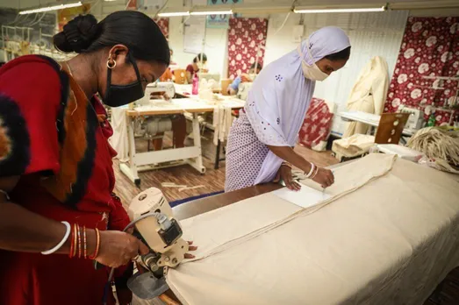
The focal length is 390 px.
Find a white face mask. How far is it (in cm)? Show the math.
Pixel: (312, 68)
Opposite edges: (298, 46), (319, 81)
Size in the image = √((319 − 298)² + (81 − 46)²) = 41 px
Actual size ≈ 17.7 cm
Distance from the camera = focal length × actual size ÷ size in the image = 390 × 17.7 ÷ 41 = 168.4 cm
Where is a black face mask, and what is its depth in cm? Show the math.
Pixel: (123, 90)
Opposite edges: (110, 106), (138, 68)
Size in the image = √((138 − 110)² + (106 − 68)²) = 47 px
Actual size ≈ 13.0 cm
Distance from the camera = focal length × actual size ÷ size in the image = 390 × 13.0 ÷ 47 = 107.9 cm
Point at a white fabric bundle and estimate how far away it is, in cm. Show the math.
Pixel: (222, 123)
Opposite edges: (217, 144), (224, 106)
Size in the image = √((224 − 217)² + (144 − 106)²) = 39 px
Actual size ≈ 37.7 cm
Distance from the camera = focal length × actual size ÷ size in the image = 390 × 37.7 ÷ 39 = 377.0 cm
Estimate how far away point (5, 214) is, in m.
0.856
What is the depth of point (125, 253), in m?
1.022
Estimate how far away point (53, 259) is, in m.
1.039
